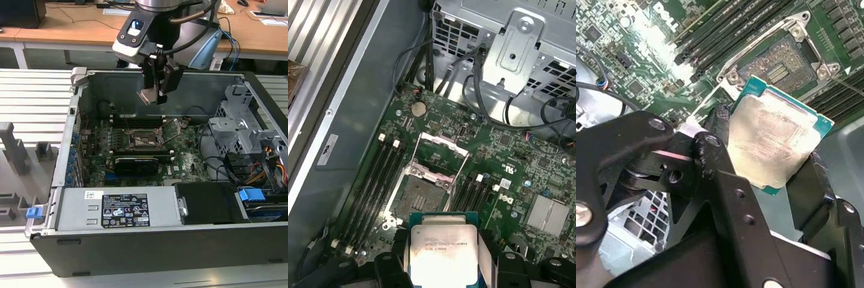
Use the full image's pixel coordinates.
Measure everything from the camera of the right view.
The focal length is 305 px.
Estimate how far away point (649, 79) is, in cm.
29.8
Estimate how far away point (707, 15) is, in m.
0.258
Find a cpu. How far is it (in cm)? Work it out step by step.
Pixel: (777, 141)
Edges: (733, 106), (803, 162)
Size in pixels = √((803 − 733)² + (162 − 106)²) = 90 px
True size ≈ 4.4 cm
Distance = focal length × true size ÷ size in pixels = 305 × 4.4 ÷ 90 = 14.9 cm
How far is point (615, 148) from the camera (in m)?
0.084
